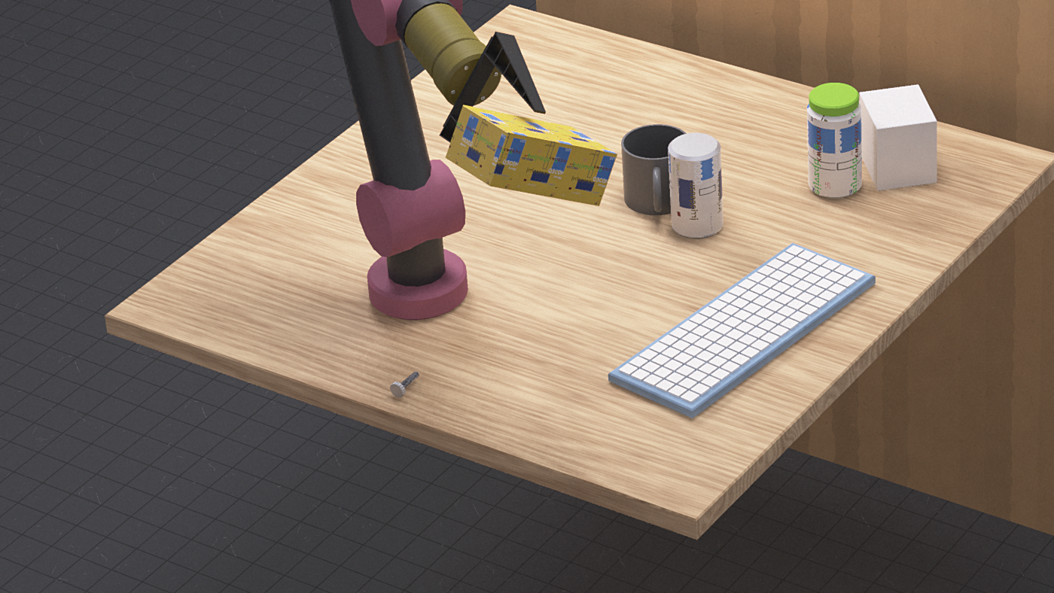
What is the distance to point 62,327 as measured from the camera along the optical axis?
571.5 cm

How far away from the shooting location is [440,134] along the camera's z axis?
13.602 feet

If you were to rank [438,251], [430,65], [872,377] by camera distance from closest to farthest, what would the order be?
[430,65] → [438,251] → [872,377]

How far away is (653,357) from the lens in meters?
4.298

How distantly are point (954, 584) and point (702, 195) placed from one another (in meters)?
0.839

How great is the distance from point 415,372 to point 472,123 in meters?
0.432

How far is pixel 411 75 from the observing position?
6322mm

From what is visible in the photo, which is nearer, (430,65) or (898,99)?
(430,65)

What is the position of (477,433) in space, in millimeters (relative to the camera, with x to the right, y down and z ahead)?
(-58, 161, 4218)

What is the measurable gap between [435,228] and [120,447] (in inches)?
47.46

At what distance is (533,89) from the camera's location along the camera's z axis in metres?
4.050

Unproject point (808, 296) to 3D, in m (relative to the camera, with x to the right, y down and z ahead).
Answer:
(0.345, 0.000, 4.386)

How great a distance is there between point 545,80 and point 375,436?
764 millimetres

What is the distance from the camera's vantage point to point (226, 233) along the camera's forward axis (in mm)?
4621

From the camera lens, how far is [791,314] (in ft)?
14.303

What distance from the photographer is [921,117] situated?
457.8cm

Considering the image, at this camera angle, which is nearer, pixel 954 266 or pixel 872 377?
pixel 954 266
